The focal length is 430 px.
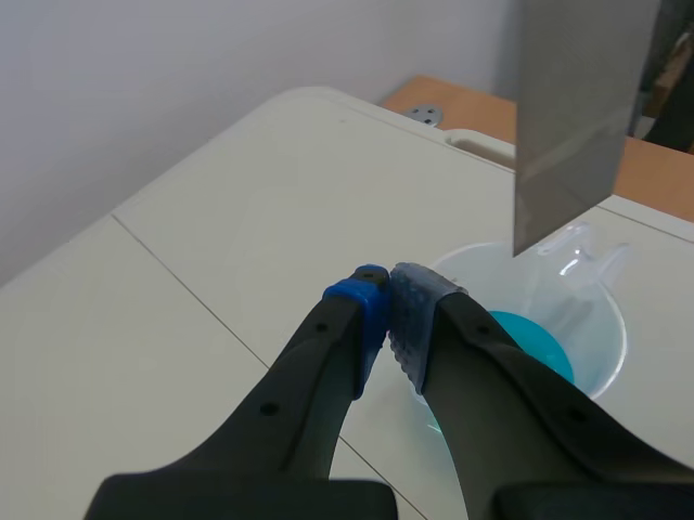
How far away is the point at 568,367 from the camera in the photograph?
0.223 metres

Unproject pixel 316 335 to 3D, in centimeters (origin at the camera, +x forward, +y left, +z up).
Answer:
(8.2, 0.7, -1.3)

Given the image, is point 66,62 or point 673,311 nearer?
point 673,311

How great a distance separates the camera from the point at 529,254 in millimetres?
217

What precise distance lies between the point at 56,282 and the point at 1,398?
0.355 ft

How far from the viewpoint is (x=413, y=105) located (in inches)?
33.01

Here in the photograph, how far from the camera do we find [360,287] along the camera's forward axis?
3.95 inches

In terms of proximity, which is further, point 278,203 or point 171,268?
point 278,203

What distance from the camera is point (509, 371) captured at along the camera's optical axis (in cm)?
6.8

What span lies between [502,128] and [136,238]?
2.043 ft

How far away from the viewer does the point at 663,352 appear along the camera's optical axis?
0.251 meters

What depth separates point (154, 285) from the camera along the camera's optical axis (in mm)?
361

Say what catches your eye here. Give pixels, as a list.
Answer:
- plate (580,108)
- blue beaker (548,335)

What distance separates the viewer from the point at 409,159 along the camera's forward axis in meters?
0.398

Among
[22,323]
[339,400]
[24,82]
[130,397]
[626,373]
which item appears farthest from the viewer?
[24,82]

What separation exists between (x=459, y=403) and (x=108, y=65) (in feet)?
1.884

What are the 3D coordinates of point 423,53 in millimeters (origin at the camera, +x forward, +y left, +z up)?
(856, -146, 434)

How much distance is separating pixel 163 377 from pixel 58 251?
207 mm
